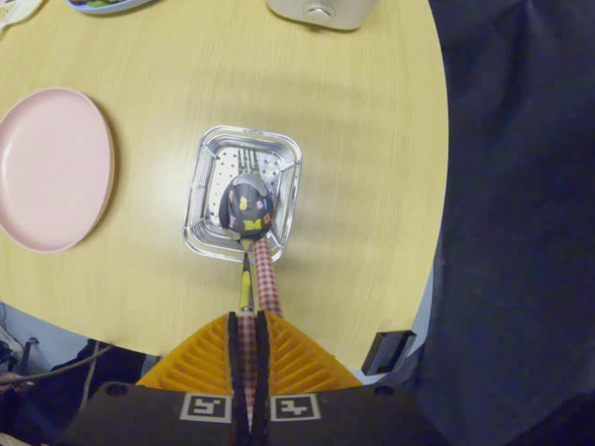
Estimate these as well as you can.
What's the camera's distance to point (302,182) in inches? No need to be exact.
12
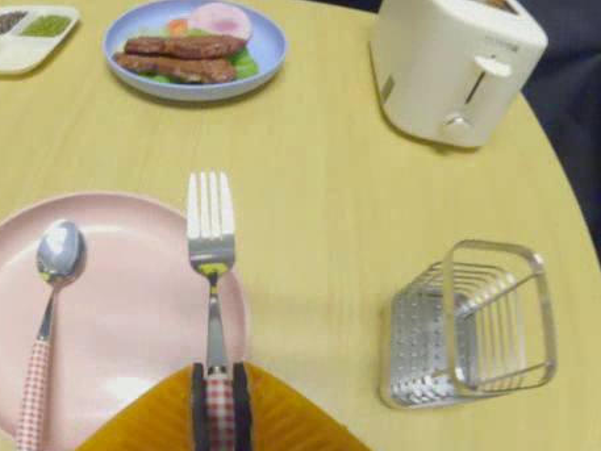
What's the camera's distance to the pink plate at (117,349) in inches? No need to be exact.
9
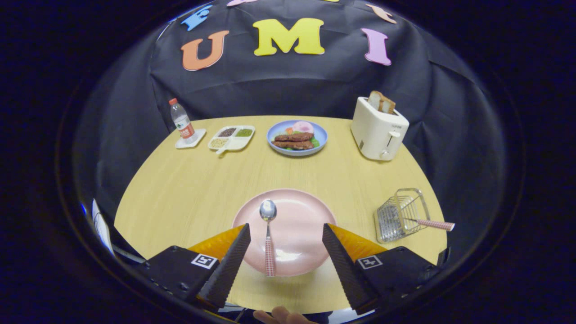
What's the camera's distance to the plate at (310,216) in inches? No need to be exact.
11
